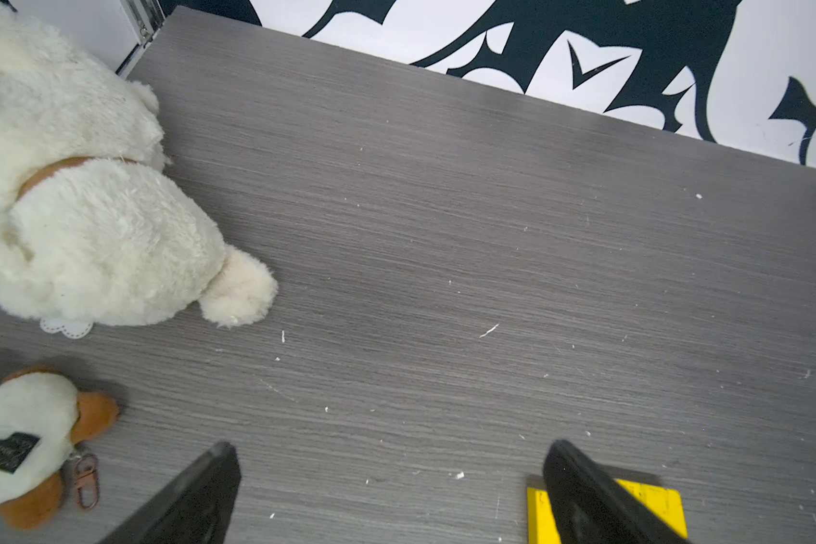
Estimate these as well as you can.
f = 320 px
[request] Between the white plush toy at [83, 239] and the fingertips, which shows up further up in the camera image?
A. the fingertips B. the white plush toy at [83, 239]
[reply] B
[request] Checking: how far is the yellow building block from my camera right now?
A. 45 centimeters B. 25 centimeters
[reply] B
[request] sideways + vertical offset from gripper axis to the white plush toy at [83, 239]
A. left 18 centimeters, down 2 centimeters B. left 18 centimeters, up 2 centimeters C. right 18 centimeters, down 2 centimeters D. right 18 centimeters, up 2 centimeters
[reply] B
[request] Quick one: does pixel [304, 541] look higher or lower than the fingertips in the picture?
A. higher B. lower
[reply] B
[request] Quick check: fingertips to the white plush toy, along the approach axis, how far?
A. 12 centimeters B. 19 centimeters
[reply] A
